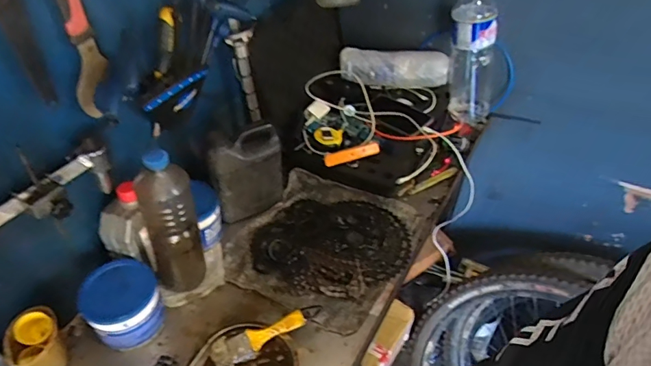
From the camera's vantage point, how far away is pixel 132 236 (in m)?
0.67

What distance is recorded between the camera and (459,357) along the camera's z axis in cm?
131.0

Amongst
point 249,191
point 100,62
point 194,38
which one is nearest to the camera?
point 100,62

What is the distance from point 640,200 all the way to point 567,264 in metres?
0.22

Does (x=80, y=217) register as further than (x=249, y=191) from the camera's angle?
No

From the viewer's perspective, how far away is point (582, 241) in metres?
1.17

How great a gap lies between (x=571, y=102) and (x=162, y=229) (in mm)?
894

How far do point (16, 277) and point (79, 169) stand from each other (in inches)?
6.55

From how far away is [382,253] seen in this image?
2.604 feet

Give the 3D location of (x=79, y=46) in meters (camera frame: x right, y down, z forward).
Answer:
(-0.307, -0.170, 0.559)

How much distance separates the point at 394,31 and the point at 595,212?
0.65m

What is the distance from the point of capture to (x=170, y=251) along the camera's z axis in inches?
26.51

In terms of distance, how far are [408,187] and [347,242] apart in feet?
0.61

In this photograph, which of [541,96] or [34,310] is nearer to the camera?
[34,310]

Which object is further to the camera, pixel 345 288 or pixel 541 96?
pixel 541 96

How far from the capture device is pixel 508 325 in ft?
4.03

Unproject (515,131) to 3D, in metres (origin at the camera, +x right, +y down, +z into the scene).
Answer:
(0.449, -0.122, 1.059)

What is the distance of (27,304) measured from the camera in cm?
61.9

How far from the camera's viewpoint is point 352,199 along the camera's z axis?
89.3 centimetres

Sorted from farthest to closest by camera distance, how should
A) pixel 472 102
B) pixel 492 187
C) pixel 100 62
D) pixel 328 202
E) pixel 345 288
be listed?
1. pixel 492 187
2. pixel 472 102
3. pixel 328 202
4. pixel 345 288
5. pixel 100 62

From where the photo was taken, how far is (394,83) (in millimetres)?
1051

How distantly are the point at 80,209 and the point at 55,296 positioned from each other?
13.6cm

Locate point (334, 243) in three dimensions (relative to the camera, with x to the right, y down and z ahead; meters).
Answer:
(0.015, 0.108, 0.800)
